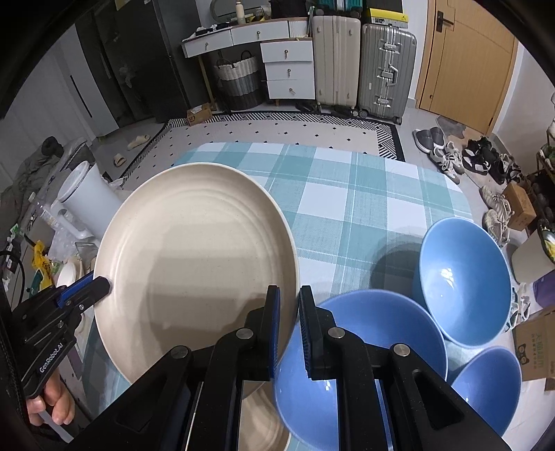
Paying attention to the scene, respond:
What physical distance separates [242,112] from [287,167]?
157.0 cm

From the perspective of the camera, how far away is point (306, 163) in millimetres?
431

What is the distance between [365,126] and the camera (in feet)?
4.365

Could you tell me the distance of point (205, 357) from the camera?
2.63 inches

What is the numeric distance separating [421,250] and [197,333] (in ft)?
0.794

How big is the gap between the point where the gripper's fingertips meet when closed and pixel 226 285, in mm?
58

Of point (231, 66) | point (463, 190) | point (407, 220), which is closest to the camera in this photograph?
point (407, 220)

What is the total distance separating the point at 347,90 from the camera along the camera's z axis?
1.266 meters

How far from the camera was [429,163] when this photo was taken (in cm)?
110.2

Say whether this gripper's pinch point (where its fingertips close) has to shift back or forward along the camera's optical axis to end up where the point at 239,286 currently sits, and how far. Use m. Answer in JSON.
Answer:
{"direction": "forward", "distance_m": 0.029}

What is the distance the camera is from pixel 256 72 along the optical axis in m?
1.381

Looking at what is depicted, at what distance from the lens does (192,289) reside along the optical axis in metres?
0.160

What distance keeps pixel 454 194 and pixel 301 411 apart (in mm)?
497

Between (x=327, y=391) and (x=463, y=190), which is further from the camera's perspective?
(x=463, y=190)

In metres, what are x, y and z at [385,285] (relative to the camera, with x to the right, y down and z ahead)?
(0.145, 0.067, 0.286)

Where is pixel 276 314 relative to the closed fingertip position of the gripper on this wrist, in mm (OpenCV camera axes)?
(-6, -2, -35)

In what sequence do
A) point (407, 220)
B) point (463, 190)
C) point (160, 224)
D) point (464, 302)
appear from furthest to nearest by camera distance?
point (463, 190) → point (407, 220) → point (464, 302) → point (160, 224)

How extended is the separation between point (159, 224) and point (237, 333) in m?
0.158

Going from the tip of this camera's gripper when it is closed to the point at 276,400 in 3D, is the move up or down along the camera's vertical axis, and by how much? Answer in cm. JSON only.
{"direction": "down", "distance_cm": 11.2}

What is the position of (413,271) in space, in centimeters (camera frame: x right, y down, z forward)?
(19.9, 5.0, 29.1)

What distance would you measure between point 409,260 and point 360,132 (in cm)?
130.8

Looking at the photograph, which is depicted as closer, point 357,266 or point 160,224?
point 160,224

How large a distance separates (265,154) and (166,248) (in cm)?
35.8

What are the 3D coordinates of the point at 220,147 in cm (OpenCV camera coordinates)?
(-17.6, -24.1, 49.7)

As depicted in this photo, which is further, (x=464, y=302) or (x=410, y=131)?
(x=410, y=131)

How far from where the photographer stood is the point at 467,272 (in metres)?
0.250

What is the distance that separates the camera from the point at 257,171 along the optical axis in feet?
1.417
